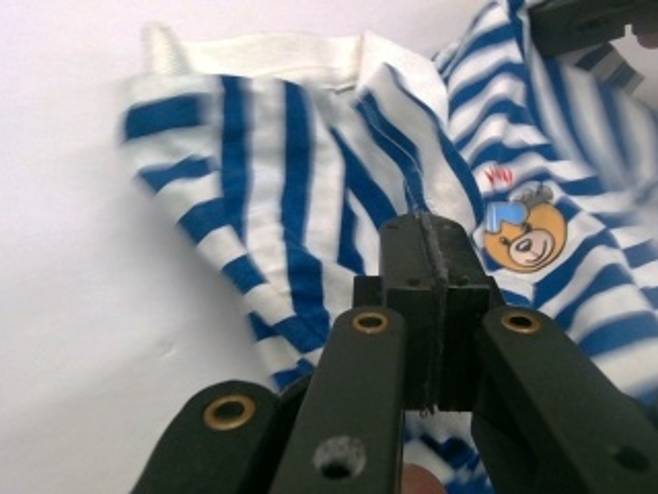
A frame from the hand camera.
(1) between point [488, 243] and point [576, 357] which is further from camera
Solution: point [488, 243]
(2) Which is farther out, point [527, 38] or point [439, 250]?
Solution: point [527, 38]
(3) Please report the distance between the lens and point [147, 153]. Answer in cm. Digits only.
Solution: 14.1
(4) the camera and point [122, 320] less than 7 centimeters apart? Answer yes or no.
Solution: No.
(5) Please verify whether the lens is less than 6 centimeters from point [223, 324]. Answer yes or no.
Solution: No.
